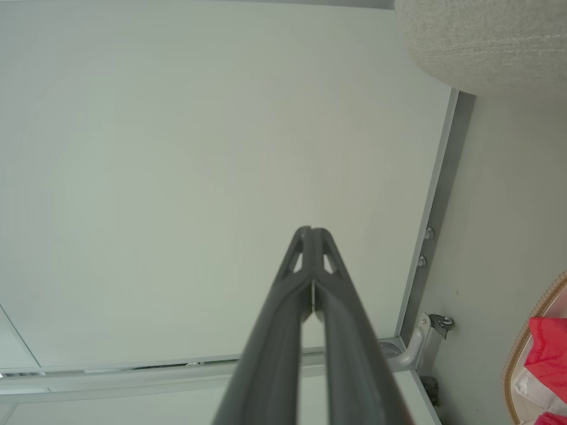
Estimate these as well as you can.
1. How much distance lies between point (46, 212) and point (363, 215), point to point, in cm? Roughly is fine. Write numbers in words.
eighty-one centimetres
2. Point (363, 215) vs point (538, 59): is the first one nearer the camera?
no
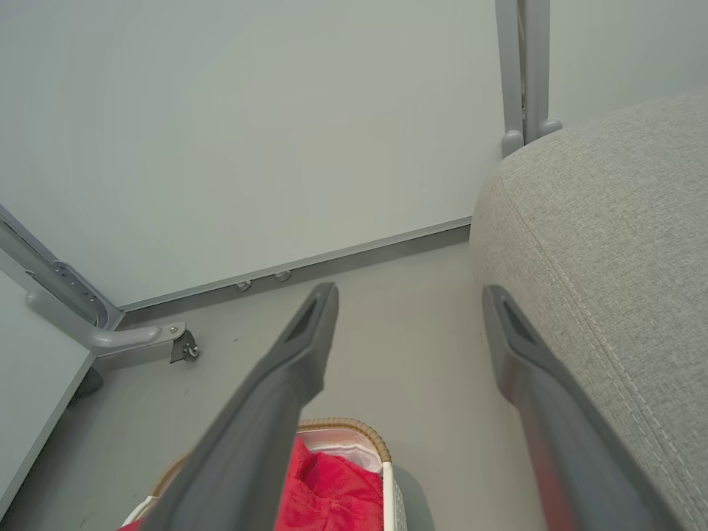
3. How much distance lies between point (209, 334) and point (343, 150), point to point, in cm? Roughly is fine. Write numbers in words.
fifty-seven centimetres
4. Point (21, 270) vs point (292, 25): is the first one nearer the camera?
no
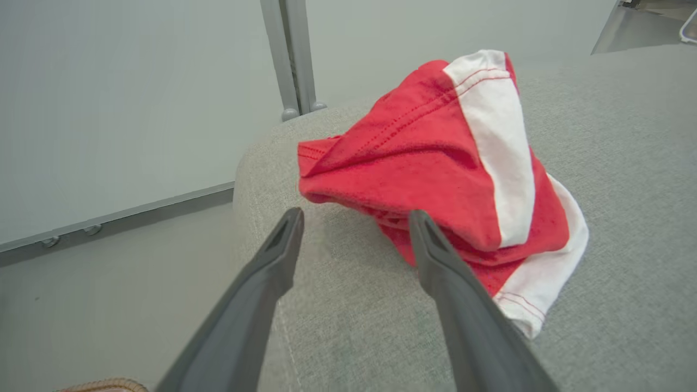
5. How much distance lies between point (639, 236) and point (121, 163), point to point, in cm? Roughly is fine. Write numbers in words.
eighty-four centimetres
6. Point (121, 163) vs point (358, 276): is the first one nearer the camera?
no
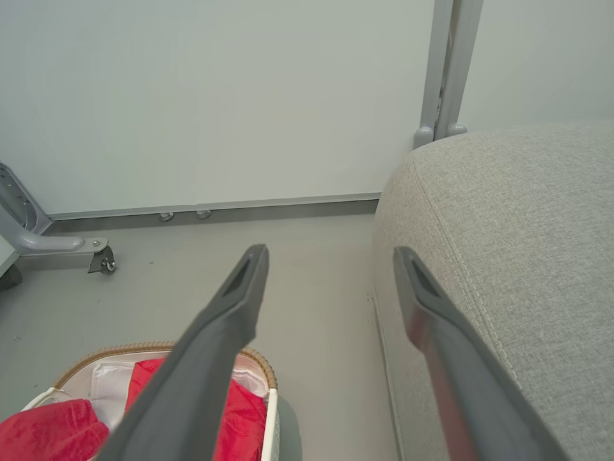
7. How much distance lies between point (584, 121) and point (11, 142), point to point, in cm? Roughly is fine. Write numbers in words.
one hundred thirteen centimetres
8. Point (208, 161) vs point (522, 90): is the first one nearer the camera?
no
